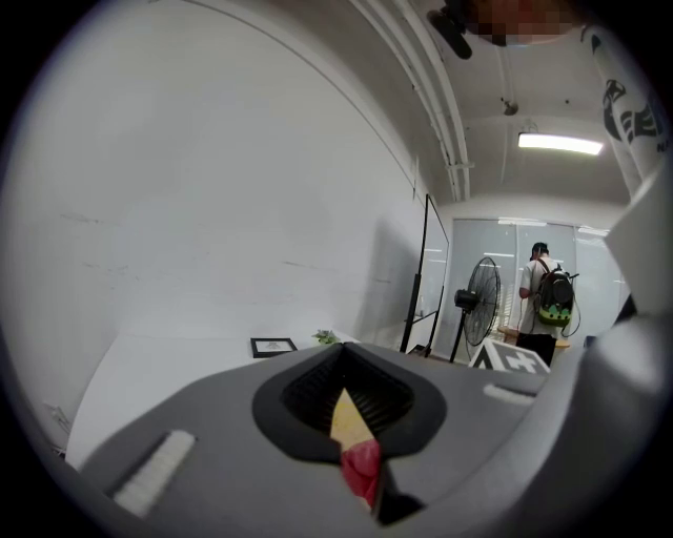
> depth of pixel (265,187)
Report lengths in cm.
About 51.1 cm.
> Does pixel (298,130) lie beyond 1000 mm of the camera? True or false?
False.
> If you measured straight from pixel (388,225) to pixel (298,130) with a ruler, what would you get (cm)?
About 87.0 cm.
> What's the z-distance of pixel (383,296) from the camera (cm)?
About 121.0 cm.
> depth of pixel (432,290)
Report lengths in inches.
About 50.4 in.
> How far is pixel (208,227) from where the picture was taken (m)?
About 0.401 m.
